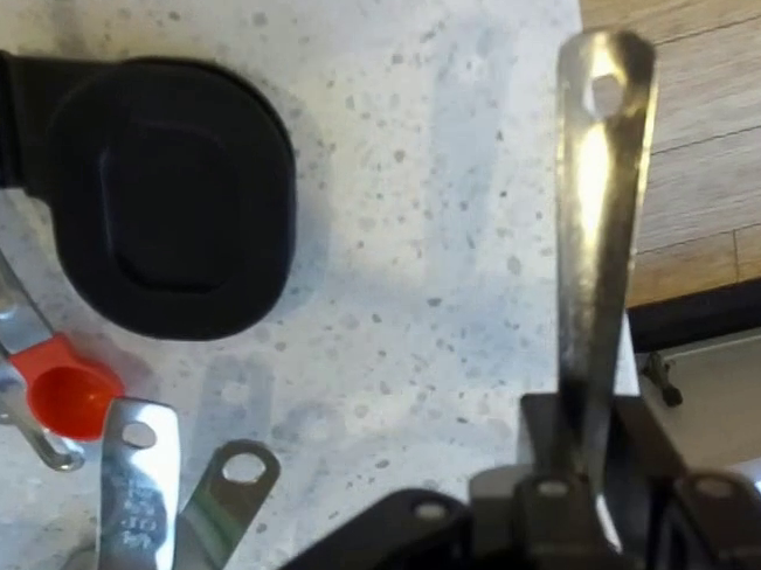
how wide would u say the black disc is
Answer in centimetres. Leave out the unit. 5.8
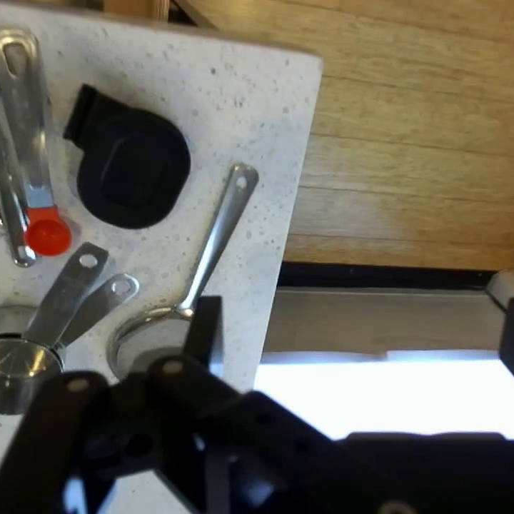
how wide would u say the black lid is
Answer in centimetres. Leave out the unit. 5.8
